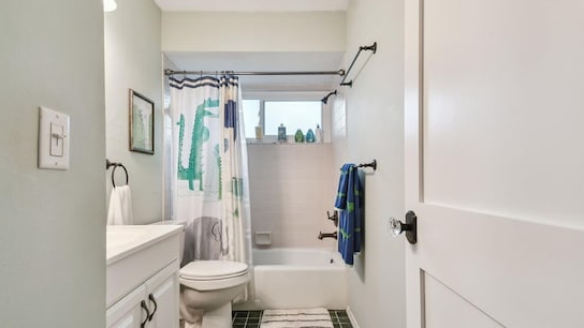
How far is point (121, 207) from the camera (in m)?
1.638
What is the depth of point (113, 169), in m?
1.675
